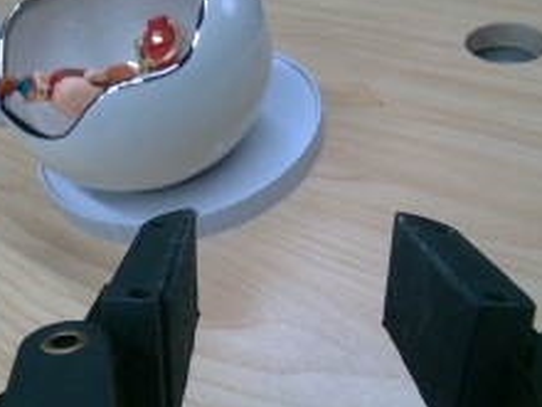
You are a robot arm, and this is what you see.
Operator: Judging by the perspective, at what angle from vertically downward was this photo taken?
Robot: Roughly 45 deg.
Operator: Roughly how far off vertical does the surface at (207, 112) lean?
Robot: Roughly 8 deg.
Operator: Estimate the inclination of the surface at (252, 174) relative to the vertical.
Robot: Roughly 90 deg.
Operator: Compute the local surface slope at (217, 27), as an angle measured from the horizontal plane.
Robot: Roughly 68 deg.
